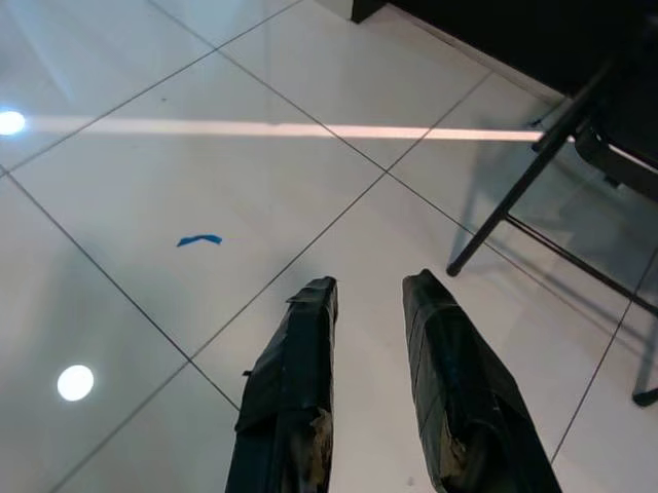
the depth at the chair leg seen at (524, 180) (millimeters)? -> It's roughly 688 millimeters from the lens.
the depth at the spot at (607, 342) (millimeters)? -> It's roughly 845 millimeters from the lens.
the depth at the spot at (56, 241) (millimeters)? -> It's roughly 809 millimeters from the lens.
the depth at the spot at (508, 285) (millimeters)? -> It's roughly 872 millimeters from the lens.
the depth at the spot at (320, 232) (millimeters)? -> It's roughly 867 millimeters from the lens.
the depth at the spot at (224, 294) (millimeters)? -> It's roughly 790 millimeters from the lens.
